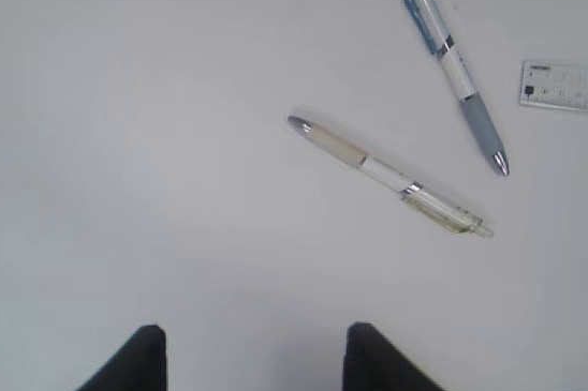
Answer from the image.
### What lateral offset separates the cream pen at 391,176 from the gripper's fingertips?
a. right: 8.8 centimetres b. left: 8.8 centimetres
a. right: 8.8 centimetres

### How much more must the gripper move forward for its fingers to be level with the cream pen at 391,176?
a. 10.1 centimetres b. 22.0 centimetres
b. 22.0 centimetres

